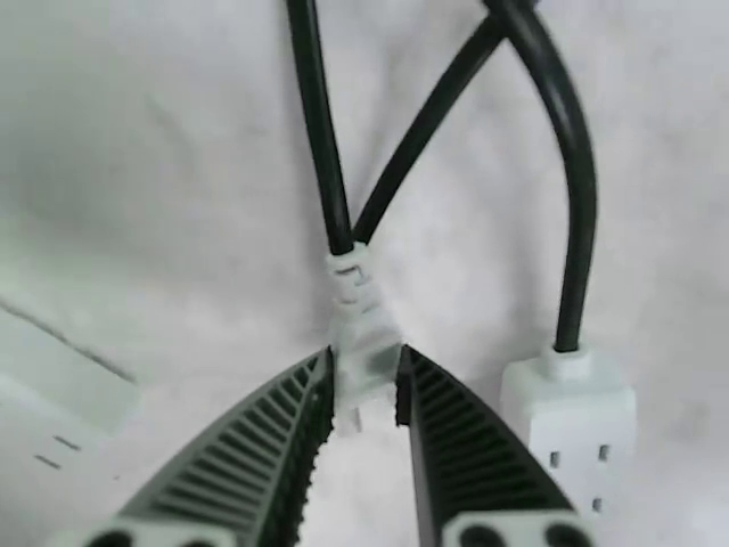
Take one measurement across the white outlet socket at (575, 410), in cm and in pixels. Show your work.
Real size ≈ 3.5 cm
Endpoints: (533, 359), (620, 466)
Size in the image = √((620 - 533)² + (466 - 359)²) = 138 px
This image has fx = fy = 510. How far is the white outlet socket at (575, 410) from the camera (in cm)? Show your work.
Distance from the camera = focal length × real size / size in the image = 510 × 3.5 / 138 = 12.9 cm
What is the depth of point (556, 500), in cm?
8.3
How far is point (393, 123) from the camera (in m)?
0.11
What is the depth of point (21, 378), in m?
0.14
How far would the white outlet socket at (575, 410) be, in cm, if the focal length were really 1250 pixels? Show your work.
Distance from the camera = focal length × real size / size in the image = 1250 × 3.5 / 138 = 31.7 cm
